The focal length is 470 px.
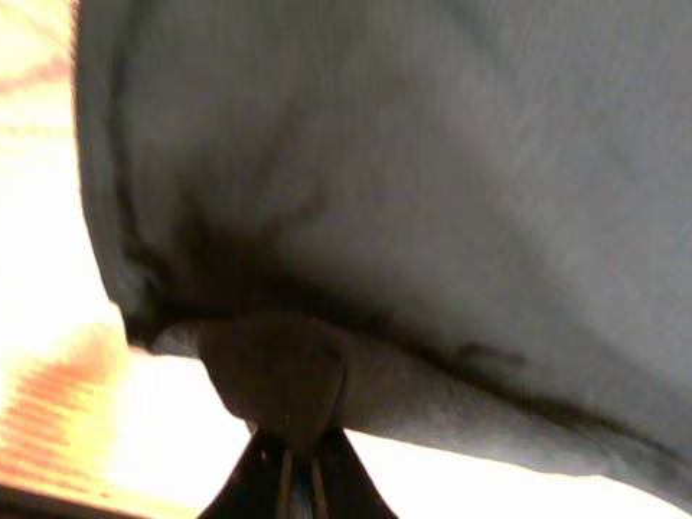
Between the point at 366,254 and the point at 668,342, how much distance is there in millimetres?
152

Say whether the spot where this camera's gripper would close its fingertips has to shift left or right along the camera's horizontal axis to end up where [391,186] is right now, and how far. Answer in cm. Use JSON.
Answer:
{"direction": "right", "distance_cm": 2.5}

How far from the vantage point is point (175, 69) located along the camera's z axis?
0.136 m

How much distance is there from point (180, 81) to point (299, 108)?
37mm

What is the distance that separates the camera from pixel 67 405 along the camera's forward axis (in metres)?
0.191

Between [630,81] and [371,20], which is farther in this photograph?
[630,81]

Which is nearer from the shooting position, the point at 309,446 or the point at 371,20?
the point at 309,446

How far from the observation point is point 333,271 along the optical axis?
0.181 m

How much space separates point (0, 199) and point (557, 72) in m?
0.186

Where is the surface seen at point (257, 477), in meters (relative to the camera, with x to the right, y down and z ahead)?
(-0.012, 0.030, 0.062)

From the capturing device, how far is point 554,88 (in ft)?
0.521

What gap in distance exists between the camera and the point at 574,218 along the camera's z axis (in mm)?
187

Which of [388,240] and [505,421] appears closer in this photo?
[388,240]

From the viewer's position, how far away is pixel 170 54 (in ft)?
0.436

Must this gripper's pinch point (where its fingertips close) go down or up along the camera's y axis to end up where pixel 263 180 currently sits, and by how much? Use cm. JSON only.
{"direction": "up", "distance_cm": 6.1}

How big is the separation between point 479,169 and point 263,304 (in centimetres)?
9.5

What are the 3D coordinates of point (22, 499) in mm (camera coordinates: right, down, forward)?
(-159, 118, 214)

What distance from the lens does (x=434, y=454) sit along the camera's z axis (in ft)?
0.777

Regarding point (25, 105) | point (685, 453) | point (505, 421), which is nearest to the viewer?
point (25, 105)

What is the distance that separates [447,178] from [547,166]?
0.119 feet

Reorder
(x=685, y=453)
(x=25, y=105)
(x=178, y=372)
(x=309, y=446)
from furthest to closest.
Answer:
(x=685, y=453)
(x=178, y=372)
(x=25, y=105)
(x=309, y=446)

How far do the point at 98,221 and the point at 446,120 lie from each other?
0.122 metres

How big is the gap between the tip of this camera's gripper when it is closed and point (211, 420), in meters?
0.130

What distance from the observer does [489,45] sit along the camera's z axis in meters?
0.147

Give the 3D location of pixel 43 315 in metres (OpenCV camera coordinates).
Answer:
(-0.115, 0.021, 0.167)

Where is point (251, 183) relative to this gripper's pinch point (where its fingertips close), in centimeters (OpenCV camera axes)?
(-2.3, -6.0, 6.5)

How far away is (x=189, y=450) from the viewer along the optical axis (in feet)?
0.705
